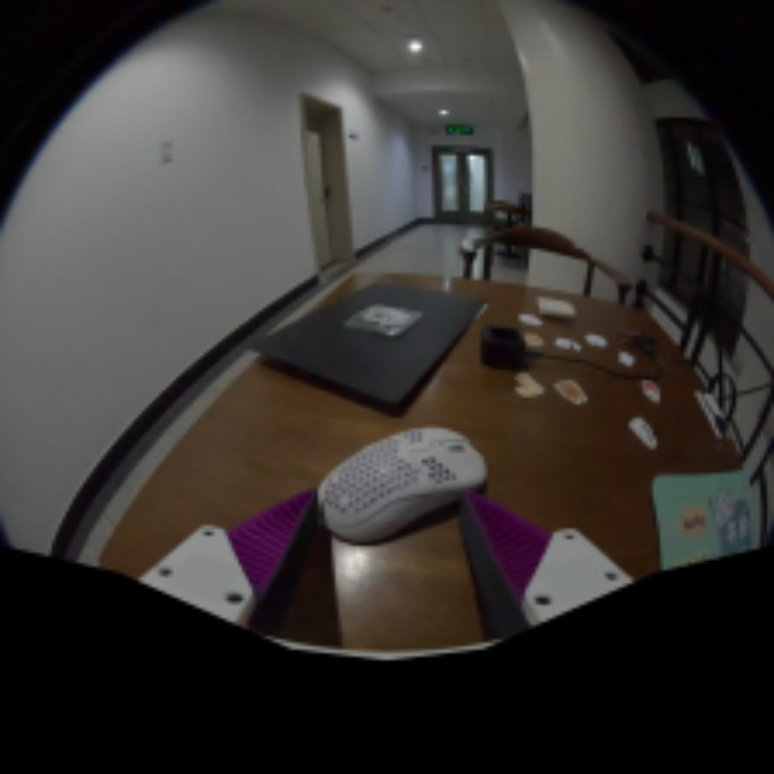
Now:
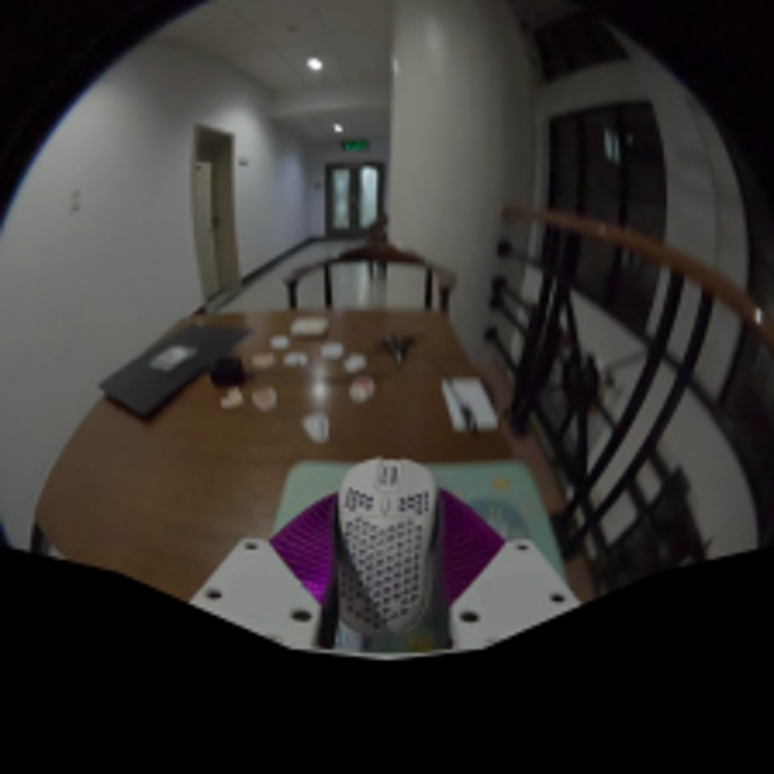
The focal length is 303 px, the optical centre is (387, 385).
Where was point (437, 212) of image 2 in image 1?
[588, 205]
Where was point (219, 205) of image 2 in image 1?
[330, 177]
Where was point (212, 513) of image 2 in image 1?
hidden
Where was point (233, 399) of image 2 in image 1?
[530, 387]
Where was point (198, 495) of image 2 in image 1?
hidden
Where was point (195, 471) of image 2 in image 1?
[540, 498]
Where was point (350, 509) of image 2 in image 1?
out of view
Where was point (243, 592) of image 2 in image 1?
out of view
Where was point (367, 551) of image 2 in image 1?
out of view
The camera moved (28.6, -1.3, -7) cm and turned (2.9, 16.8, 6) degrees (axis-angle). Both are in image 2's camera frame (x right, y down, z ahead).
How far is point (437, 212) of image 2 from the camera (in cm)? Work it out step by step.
In image 1: (588, 205)
Lens distortion: too large to triangulate
Depth ≈ 132.4 cm
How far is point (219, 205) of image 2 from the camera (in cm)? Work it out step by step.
In image 1: (330, 177)
Lens distortion: too large to triangulate
Depth ≈ 271.2 cm
